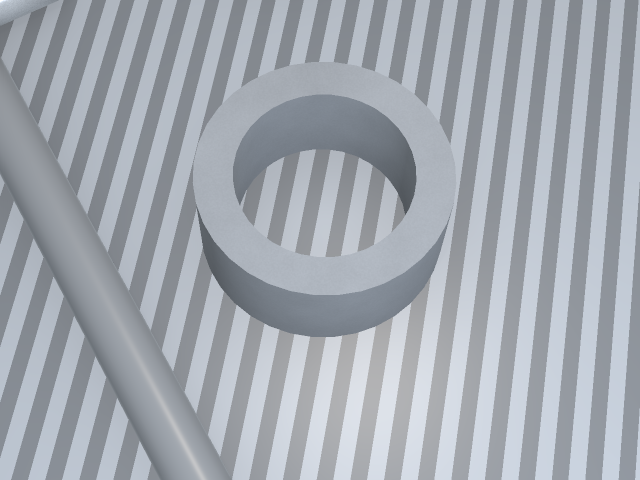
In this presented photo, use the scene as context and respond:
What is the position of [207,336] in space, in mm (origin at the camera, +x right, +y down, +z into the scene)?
(-48, 41, 514)

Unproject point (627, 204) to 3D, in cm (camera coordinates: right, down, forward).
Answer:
(14.0, -1.6, 54.6)

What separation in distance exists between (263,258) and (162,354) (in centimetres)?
6.0

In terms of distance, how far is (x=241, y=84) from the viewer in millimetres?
568

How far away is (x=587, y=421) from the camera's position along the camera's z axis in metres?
0.502

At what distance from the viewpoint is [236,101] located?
50.8cm

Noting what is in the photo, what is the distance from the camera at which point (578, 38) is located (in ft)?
1.914

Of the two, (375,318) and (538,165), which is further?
(538,165)

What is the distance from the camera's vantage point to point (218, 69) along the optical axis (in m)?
0.571

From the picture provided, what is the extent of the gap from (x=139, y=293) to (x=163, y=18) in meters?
0.144

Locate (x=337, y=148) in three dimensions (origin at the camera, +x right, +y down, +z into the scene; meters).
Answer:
(0.008, -0.042, 0.552)

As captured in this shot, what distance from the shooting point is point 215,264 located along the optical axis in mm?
506

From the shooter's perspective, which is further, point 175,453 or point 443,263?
point 443,263

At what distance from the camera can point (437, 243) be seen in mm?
490

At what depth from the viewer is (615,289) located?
0.528 meters

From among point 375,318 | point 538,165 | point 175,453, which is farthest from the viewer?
point 538,165

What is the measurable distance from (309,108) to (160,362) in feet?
0.417

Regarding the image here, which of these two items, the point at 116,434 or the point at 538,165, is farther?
the point at 538,165

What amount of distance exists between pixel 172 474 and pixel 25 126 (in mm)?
171

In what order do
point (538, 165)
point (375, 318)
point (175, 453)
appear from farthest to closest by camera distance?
point (538, 165), point (375, 318), point (175, 453)

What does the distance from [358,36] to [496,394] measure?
0.619 feet

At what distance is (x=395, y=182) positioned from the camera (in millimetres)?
542

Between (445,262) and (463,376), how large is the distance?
0.175 feet
